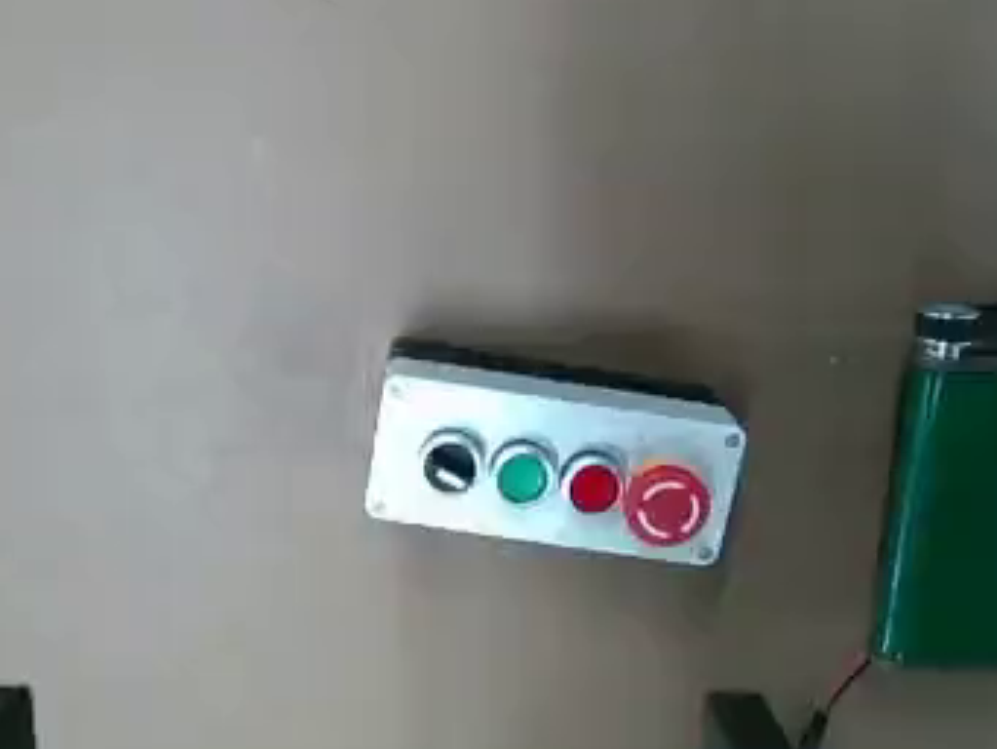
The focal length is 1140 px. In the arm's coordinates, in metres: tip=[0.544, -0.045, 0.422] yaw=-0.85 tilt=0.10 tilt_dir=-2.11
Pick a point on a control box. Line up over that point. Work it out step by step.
Control box: at (513, 449)
Going straight down, the gripper lands at: (407, 252)
Error right in the image ≈ 0.048 m
Error up in the image ≈ -0.081 m
Image right, in the arm's axes = (cos(yaw), sin(yaw)) = (cos(-0.85), sin(-0.85)) = (0.660, -0.751)
Image up, in the arm's axes = (-sin(yaw), cos(yaw)) = (0.751, 0.660)
Move = error right × image right + error up × image up = 0.048 × (0.660, -0.751) + (-0.081) × (0.751, 0.660) = (-0.029, -0.090) m
Target = tip + move = (0.544, -0.045) + (-0.029, -0.090) = (0.515, -0.135) m
Distance to move = √((-0.029)² + (-0.090)²) = 0.095 m
Lined up to begin with (within 0.02 m)? 0.095 ≥ 0.02, so no
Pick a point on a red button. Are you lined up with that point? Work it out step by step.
Red button: at (671, 501)
Going straight down, the gripper lands at: (407, 252)
Error right in the image ≈ 0.117 m
Error up in the image ≈ -0.102 m
Image right, in the arm's axes = (cos(yaw), sin(yaw)) = (cos(-0.85), sin(-0.85)) = (0.660, -0.751)
Image up, in the arm's axes = (-sin(yaw), cos(yaw)) = (0.751, 0.660)
Move = error right × image right + error up × image up = 0.117 × (0.660, -0.751) + (-0.102) × (0.751, 0.660) = (0.001, -0.155) m
Target = tip + move = (0.544, -0.045) + (0.001, -0.155) = (0.545, -0.200) m
Distance to move = √(0.001² + (-0.155)²) = 0.155 m
Lined up (within 0.02 m)? 0.155 ≥ 0.02, so no
